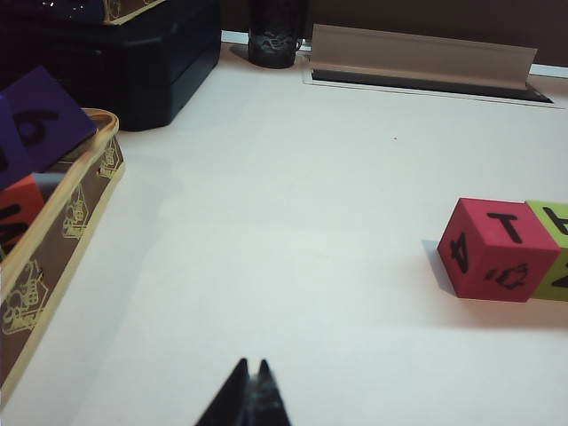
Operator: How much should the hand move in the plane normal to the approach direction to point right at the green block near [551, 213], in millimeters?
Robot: right by 192 mm, down by 60 mm
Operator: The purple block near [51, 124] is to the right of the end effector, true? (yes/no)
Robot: no
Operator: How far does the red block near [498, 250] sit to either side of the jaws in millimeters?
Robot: right by 138 mm
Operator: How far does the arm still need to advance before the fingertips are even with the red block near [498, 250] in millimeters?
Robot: around 148 mm
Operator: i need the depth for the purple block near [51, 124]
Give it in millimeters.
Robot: around 272 mm
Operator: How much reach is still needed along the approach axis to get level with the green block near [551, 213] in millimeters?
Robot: around 189 mm
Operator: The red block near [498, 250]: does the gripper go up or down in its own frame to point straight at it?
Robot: down
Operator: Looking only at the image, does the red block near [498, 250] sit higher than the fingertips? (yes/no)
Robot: yes
